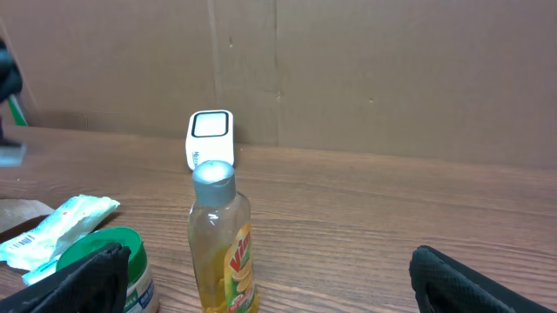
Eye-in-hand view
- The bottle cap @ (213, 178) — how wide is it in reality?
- 2.9 centimeters.
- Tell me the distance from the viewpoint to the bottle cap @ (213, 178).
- 20.3 centimeters.
